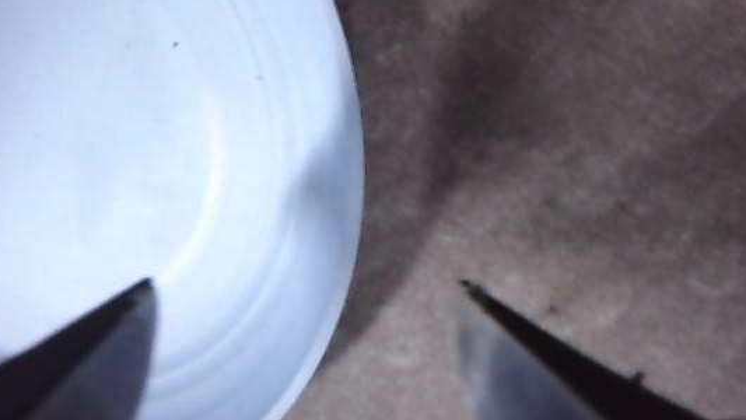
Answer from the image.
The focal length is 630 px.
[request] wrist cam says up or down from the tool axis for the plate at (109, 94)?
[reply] Up
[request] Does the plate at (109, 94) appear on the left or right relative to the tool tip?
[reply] Left
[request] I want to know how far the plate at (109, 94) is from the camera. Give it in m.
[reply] 0.170 meters
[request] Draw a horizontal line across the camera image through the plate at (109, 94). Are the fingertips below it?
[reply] Yes
